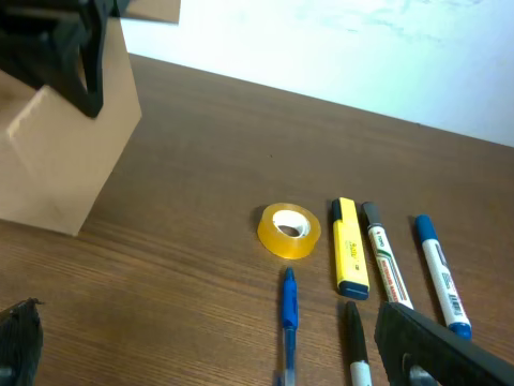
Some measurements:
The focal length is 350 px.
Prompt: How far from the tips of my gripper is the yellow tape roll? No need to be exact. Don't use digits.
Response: twenty-five centimetres

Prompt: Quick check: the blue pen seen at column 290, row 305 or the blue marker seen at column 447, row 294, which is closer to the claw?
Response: the blue pen

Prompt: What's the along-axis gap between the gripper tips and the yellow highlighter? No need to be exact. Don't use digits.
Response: seventeen centimetres

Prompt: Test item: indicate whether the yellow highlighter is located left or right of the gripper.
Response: right

